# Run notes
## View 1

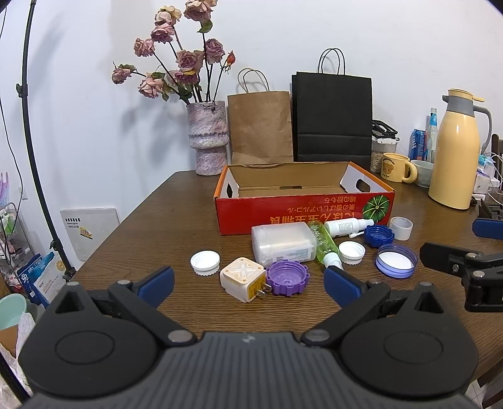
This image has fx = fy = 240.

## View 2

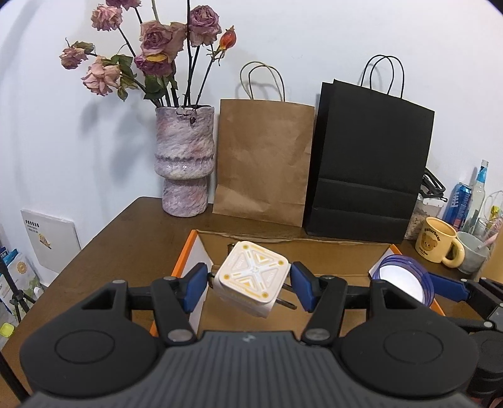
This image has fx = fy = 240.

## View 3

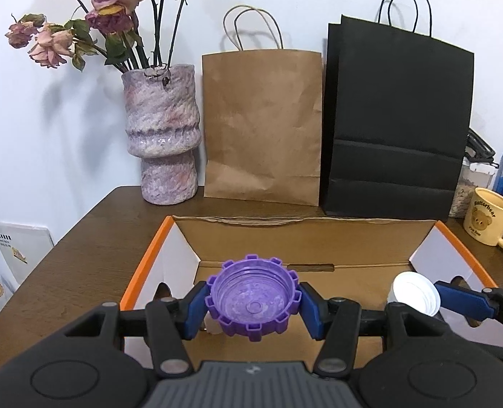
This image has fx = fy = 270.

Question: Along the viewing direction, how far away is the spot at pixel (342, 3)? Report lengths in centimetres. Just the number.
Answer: 38

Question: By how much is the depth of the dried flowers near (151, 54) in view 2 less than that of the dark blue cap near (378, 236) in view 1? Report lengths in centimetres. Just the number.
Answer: 7

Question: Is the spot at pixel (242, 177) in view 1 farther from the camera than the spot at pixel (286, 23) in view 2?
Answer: Yep

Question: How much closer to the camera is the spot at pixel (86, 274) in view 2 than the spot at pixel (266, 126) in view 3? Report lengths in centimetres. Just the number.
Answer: 13

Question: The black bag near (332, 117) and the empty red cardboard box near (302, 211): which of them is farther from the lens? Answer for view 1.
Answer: black bag

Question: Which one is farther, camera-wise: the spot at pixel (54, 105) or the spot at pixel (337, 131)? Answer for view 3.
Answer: spot at pixel (54, 105)

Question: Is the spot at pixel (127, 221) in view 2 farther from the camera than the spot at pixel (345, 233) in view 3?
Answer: Yep

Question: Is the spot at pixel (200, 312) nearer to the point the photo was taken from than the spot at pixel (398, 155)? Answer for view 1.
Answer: Yep

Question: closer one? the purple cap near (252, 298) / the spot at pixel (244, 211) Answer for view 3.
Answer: purple cap near (252, 298)

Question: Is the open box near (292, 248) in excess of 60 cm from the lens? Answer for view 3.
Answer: Nope

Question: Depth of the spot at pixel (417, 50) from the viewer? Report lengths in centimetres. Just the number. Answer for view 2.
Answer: 39

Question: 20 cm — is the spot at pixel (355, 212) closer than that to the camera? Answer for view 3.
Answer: Nope

